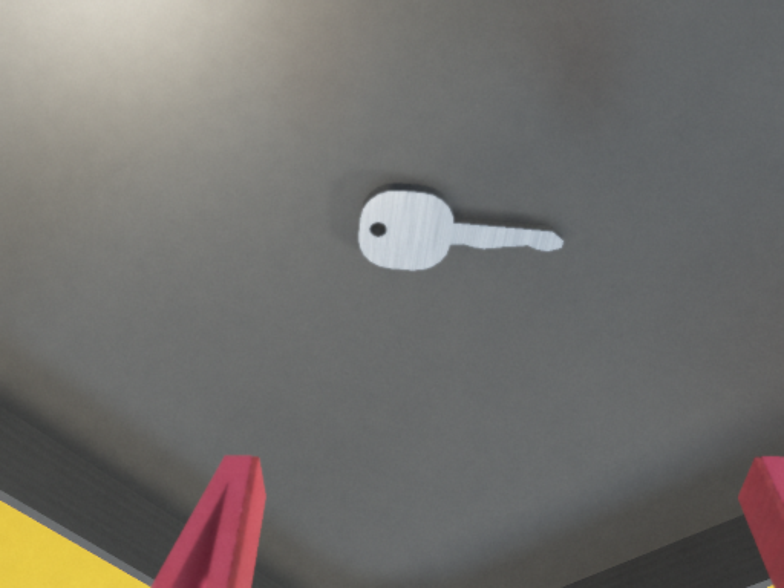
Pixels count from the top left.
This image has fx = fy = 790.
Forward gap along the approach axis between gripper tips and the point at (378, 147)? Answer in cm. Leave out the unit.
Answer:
6.9
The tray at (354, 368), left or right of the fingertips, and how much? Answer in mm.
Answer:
29 to the left
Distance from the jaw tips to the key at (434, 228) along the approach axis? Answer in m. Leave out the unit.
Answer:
0.065
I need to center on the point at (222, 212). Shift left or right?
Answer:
left
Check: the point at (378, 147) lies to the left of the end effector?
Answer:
Yes
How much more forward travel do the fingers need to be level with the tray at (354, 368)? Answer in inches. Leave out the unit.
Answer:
2.7
